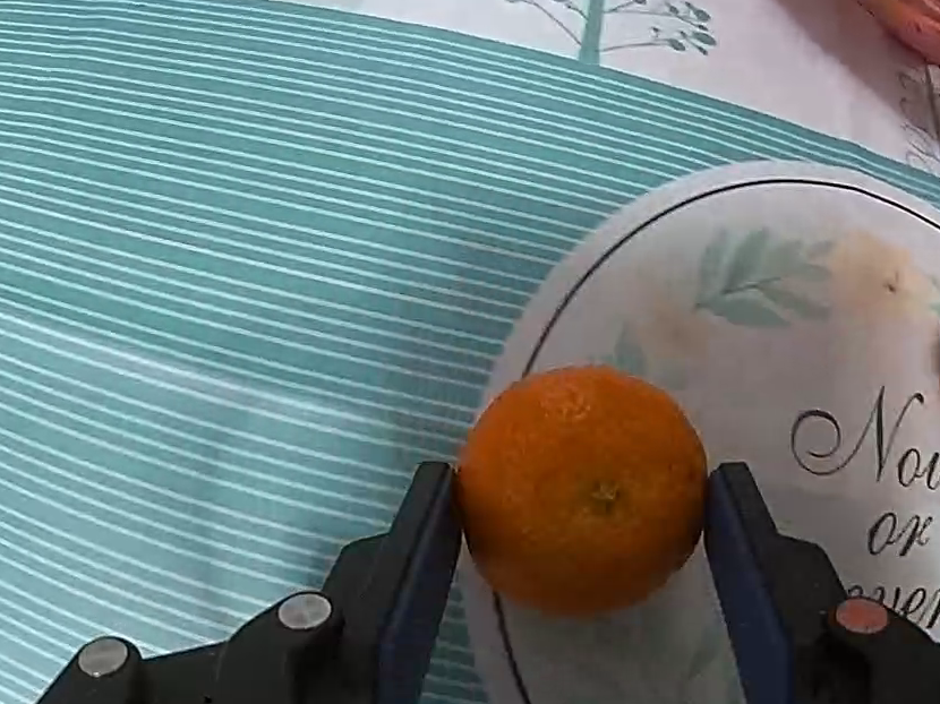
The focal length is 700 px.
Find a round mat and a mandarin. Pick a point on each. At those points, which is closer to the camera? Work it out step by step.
Round mat: at (804, 275), depth ≈ 18.1 cm
Mandarin: at (583, 488), depth ≈ 10.6 cm
Depths: 10.6 < 18.1
Closer to the camera: mandarin
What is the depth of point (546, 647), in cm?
13.1
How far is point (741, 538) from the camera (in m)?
0.09
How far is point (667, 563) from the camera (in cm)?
11.0
